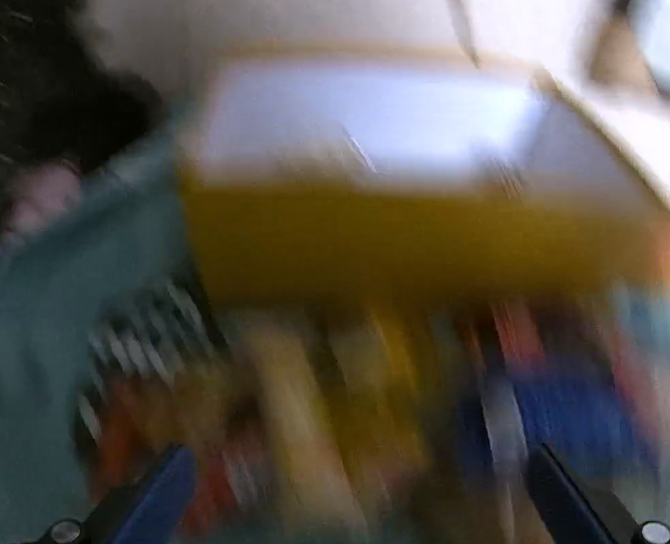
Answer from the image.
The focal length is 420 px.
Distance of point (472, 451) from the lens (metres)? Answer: Estimated at 0.169 m.
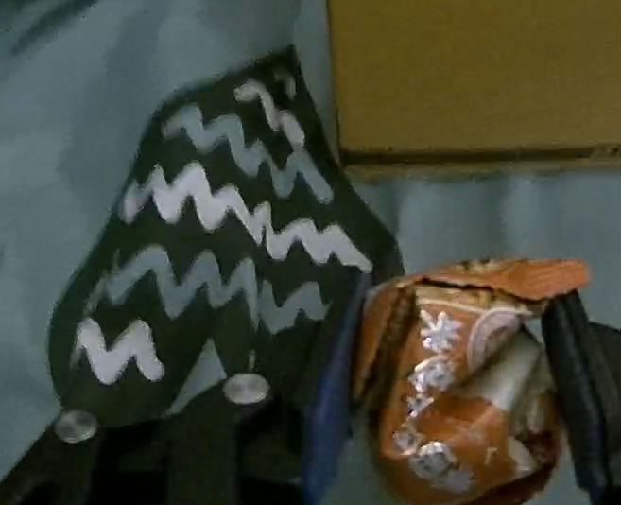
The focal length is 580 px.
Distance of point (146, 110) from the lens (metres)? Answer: Estimated at 0.203 m.
